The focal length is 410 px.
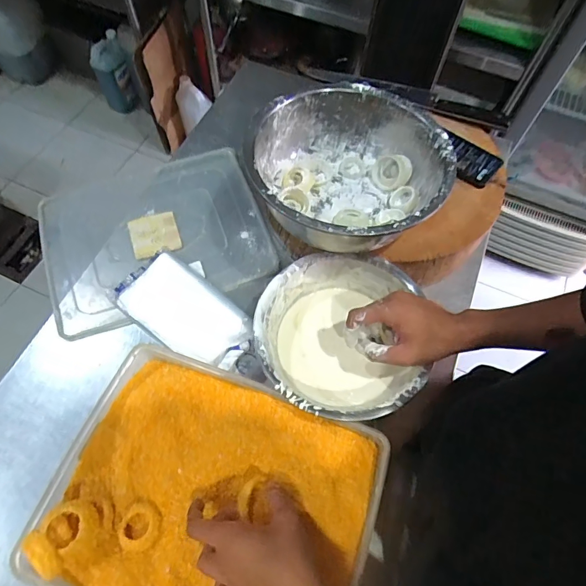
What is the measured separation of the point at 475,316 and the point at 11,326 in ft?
5.288

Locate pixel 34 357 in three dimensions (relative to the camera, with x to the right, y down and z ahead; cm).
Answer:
(-37.3, 9.3, 59.0)

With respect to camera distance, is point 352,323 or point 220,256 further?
point 220,256

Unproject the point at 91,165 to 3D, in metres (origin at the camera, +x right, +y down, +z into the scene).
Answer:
(-0.926, -0.586, 1.876)

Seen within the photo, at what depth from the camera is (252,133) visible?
0.548m

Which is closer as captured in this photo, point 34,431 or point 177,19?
point 34,431

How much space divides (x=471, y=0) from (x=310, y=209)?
1255 millimetres

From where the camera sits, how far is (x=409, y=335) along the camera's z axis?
1.622ft

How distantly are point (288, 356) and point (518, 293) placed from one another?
1436mm

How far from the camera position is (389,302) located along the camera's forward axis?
0.498 m

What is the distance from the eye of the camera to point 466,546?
364 mm

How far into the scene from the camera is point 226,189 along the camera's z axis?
74.4 cm

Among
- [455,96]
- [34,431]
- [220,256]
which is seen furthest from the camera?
[455,96]

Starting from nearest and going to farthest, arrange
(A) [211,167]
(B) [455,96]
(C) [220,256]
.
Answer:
1. (C) [220,256]
2. (A) [211,167]
3. (B) [455,96]

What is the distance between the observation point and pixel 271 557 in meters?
0.372

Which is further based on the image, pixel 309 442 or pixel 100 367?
pixel 100 367

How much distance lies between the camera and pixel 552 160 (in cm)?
154.1

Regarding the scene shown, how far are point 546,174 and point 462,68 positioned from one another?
0.545 metres

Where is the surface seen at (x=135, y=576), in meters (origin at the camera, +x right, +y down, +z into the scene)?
(-0.172, 0.309, 0.445)

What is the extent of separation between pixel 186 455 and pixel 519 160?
1.575 metres

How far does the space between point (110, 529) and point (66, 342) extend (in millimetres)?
267

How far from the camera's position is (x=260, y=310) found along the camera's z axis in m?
0.554

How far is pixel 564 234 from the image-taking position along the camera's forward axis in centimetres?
152.5
